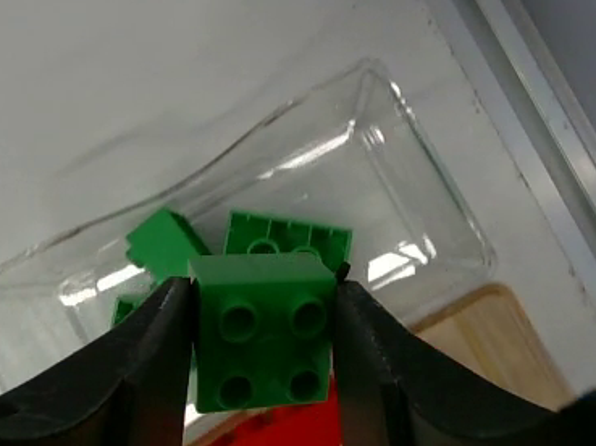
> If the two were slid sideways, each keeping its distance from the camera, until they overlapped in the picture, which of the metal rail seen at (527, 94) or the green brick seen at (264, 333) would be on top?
the green brick
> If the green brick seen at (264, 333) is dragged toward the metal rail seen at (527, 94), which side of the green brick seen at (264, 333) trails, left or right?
left
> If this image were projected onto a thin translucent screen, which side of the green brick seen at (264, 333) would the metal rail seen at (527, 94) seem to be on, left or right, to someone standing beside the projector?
right
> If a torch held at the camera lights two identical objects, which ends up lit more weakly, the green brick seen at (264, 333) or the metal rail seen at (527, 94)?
the metal rail
